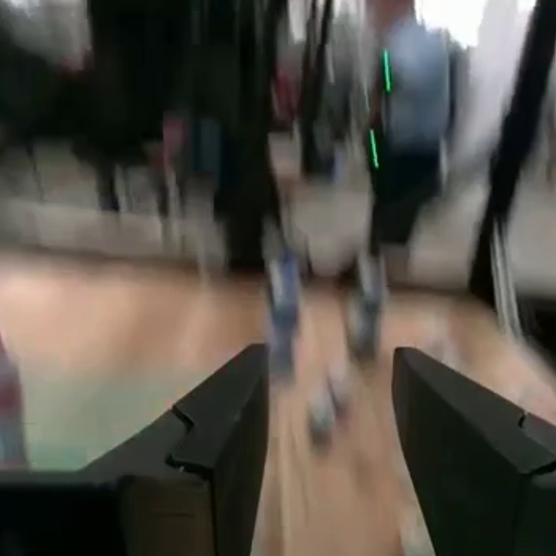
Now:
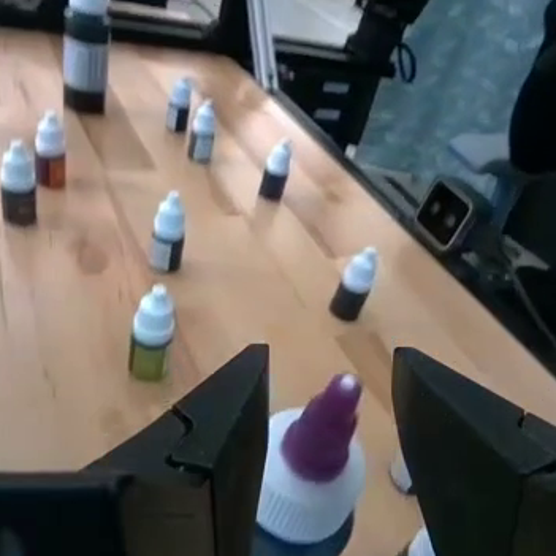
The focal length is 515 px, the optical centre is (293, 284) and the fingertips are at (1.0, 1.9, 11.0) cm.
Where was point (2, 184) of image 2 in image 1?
[309, 417]
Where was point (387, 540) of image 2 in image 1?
out of view
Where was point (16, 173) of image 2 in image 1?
[319, 408]
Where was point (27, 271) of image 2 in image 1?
[322, 488]
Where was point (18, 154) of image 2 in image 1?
[320, 394]
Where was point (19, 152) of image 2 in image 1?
[321, 392]
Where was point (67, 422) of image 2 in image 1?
out of view
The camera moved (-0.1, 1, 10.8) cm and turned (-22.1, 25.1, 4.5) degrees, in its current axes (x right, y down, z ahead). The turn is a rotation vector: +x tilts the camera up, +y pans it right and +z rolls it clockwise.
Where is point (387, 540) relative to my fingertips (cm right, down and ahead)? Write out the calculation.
Match in image 1: out of view, so can't triangulate
Depth ≈ 20.8 cm
Right of the camera ≈ 3.8 cm
Down from the camera ≈ 10.5 cm
Offset = (right, down, depth) - fingertips = (3.8, 10.5, 20.8) - (1.0, 1.9, 11.0) = (2.8, 8.6, 9.8) cm
Between the fingers? no
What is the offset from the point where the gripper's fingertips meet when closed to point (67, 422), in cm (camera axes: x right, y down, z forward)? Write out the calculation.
Match in image 1: out of view, so can't triangulate
Depth ≈ 21.1 cm
Right of the camera = (x - centre x) · depth / focal length = (67 - 293) · 21.1 / 515 = -9.3 cm
Down from the camera = (y - centre y) · depth / focal length = (422 - 284) · 21.1 / 515 = 5.7 cm
Offset = (right, down, depth) - fingertips = (-9.3, 5.7, 21.1) - (1.0, 1.9, 11.0) = (-10.3, 3.8, 10.1) cm
Between the fingers? no
